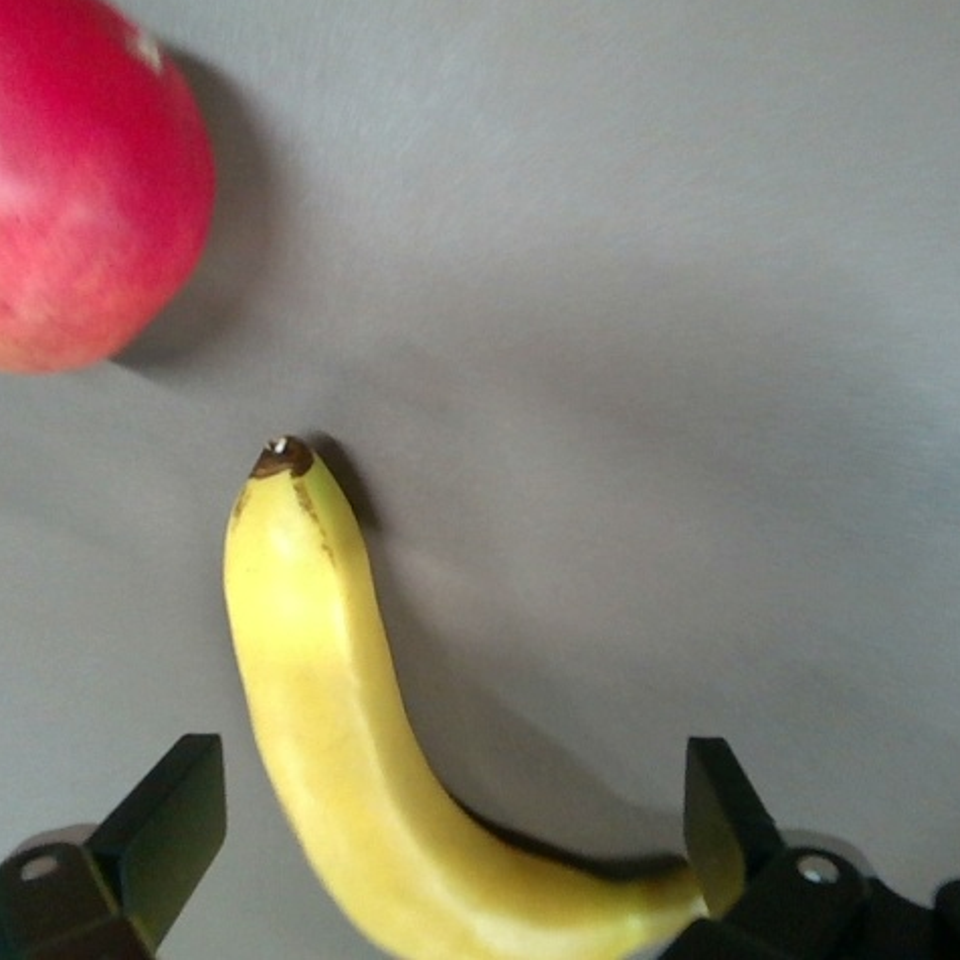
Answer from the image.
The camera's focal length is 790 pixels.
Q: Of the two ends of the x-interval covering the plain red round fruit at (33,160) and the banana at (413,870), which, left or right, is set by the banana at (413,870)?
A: Right
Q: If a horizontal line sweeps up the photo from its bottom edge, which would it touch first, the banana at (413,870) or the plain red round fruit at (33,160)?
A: The banana
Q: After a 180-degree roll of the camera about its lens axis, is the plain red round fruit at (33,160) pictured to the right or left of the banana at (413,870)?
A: Right
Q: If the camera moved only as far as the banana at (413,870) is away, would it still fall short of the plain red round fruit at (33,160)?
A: No
